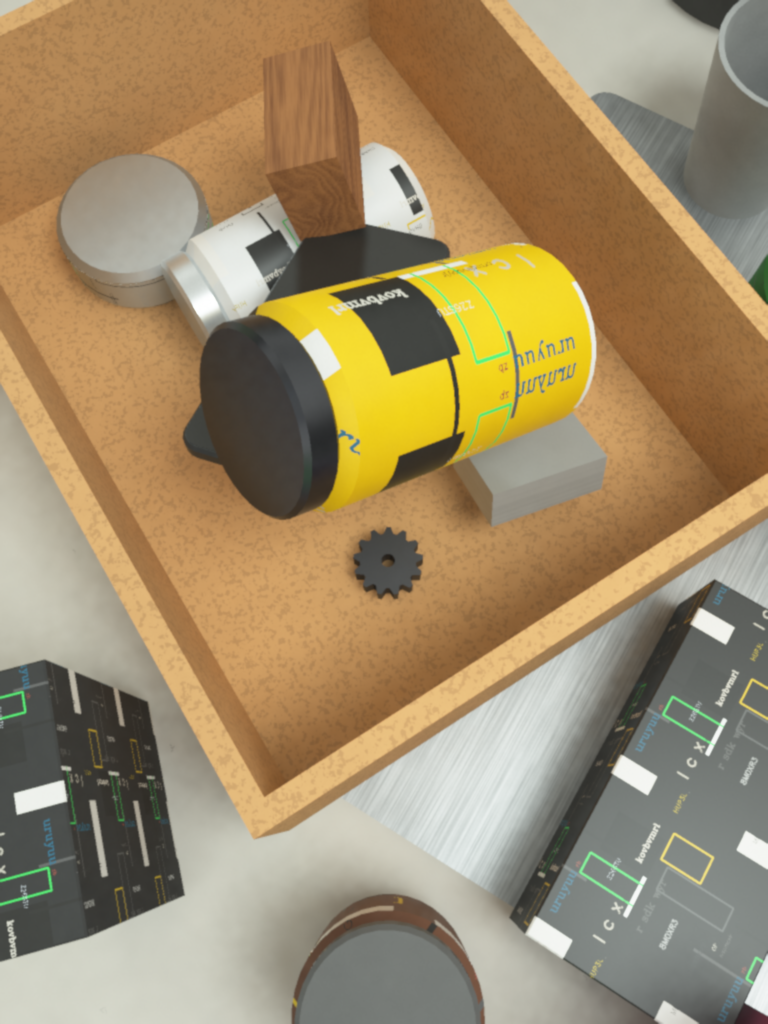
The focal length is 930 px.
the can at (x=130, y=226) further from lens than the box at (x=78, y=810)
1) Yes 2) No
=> 1
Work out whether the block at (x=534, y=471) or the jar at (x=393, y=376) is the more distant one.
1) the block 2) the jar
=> 1
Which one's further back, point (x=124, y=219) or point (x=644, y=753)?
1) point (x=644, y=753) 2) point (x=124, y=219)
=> 2
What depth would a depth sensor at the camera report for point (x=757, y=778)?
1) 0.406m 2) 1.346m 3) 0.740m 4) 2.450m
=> 1
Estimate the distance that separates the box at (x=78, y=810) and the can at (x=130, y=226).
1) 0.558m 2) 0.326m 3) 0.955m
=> 2
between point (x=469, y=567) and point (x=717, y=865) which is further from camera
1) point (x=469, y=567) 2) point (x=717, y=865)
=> 1
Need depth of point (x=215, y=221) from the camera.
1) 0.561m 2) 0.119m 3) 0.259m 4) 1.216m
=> 1
